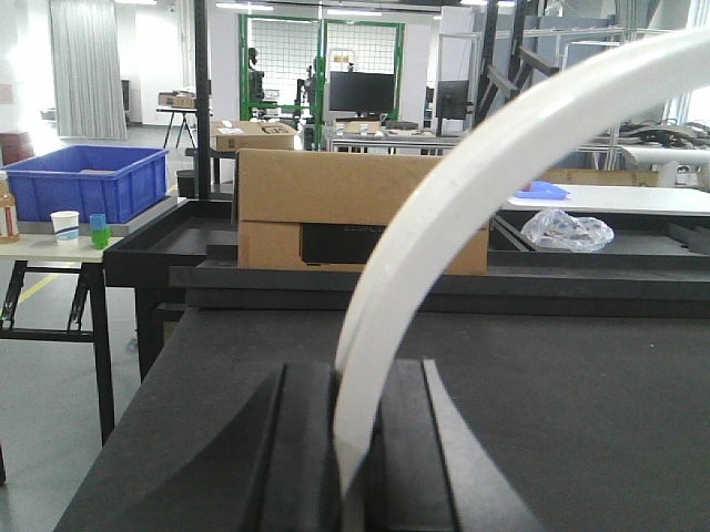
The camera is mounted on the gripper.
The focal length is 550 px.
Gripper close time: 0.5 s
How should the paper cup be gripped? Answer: Grip it gently around its sides and keep it upright so it doesn't get crushed or spill.
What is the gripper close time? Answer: The gripper close time is 0.5 s.
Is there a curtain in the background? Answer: Yes, a light grey curtain hangs in the background.
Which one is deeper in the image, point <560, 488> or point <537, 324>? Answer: point <537, 324>
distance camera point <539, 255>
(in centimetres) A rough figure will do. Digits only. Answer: 131
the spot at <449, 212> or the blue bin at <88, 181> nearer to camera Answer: spot at <449, 212>
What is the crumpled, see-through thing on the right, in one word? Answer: Bag
